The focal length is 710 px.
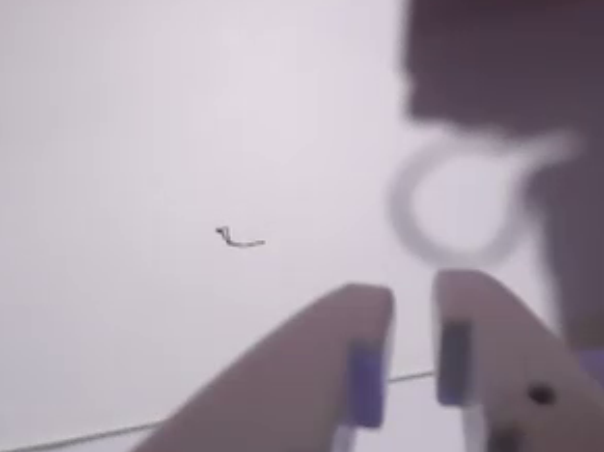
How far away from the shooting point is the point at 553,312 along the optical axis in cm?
18.2

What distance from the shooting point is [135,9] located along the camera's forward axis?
0.16 meters

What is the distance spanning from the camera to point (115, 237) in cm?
18.7

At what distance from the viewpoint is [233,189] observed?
0.18 m

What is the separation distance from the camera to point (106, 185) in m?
0.18

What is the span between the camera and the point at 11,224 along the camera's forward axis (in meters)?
0.19

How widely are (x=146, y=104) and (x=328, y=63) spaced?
4.4 centimetres

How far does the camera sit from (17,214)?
0.614 ft

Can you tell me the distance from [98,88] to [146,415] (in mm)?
95

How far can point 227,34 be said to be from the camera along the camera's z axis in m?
0.16

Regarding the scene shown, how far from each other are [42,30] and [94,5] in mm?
14

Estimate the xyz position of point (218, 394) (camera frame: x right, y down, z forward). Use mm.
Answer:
(-9, 18, 76)

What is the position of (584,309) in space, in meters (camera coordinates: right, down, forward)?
(0.073, 0.022, 0.181)

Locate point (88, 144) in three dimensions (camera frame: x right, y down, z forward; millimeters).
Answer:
(-51, -20, 177)

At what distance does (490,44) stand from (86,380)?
0.465ft

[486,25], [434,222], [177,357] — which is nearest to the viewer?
[486,25]

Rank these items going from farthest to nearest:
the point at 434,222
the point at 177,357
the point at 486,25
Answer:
the point at 177,357 > the point at 434,222 > the point at 486,25

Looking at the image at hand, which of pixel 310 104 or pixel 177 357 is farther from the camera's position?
pixel 177 357

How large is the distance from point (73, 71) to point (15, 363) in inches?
3.45

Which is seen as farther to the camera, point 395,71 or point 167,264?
point 167,264

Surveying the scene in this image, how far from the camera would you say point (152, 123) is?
173 millimetres

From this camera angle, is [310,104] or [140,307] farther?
[140,307]

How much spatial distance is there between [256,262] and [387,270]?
34 mm
